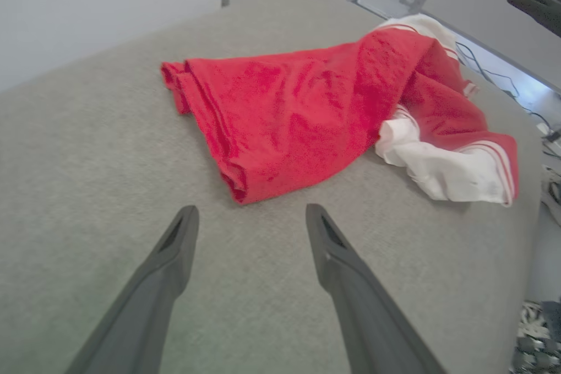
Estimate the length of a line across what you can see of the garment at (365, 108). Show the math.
Actual size ≈ 28.1 cm
Endpoints: (177, 108), (479, 109)
Size in pixels = √((479 − 177)² + (109 − 108)²) = 302 px
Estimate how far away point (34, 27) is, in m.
0.352
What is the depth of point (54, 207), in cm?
17.2
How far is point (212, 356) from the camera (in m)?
0.146
